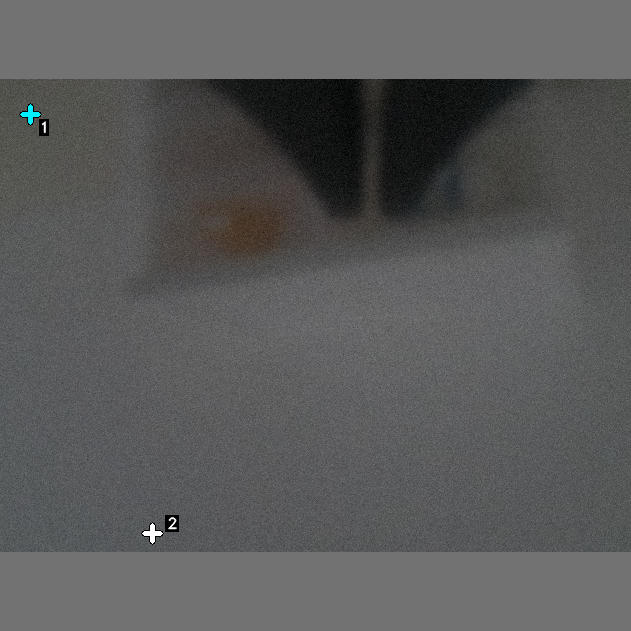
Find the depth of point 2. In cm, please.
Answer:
76.0
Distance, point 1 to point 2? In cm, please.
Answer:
46.9
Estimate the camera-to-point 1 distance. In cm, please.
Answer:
72.8
